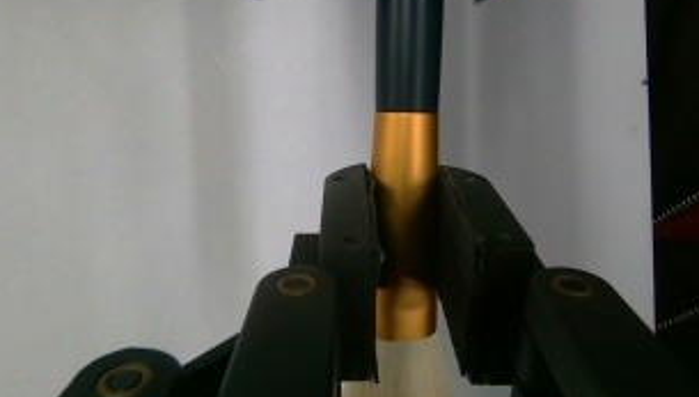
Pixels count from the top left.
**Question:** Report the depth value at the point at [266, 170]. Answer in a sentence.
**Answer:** By my estimate, the point at [266, 170] is 7.9 in from the camera.

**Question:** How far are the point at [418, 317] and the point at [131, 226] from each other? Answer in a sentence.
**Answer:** The 3D distance between the point at [418, 317] and the point at [131, 226] comes to 5.8 in.

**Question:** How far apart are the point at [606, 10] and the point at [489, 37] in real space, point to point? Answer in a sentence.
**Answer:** The point at [606, 10] and the point at [489, 37] sit about 1.9 in from each other.

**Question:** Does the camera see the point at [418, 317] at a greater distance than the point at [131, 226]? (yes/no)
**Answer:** no

